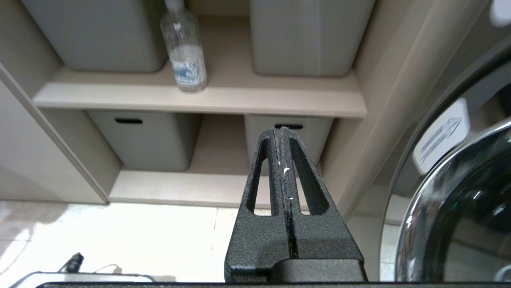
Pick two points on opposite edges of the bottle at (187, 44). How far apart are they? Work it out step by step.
Actual span ~ 6.6 cm
Edges: (167, 48), (200, 42)
Span in the image = sqrt((200 - 167)**2 + (48 - 42)**2) = 34 px
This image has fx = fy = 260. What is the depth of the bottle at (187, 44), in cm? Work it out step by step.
Depth = focal length * actual span / span in the image = 260 * 6.6 / 34 = 50.5 cm
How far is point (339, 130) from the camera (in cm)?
73.6
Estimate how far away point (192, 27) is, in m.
0.495
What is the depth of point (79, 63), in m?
0.607
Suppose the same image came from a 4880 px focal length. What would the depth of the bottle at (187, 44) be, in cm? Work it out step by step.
Depth = focal length * actual span / span in the image = 4880 * 6.6 / 34 = 947.3 cm
